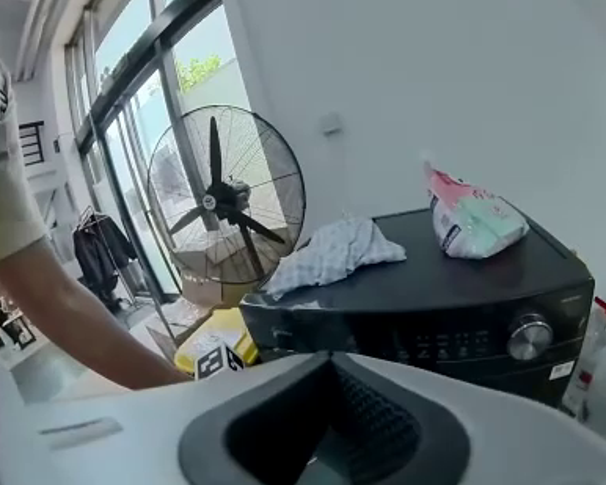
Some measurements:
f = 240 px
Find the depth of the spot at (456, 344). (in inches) It's roughly 10.3 inches from the lens.
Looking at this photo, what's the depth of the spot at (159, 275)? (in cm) Roughly 275.3 centimeters from the viewpoint.
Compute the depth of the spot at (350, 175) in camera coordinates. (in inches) It's about 39.9 inches away.
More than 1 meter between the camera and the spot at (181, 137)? yes
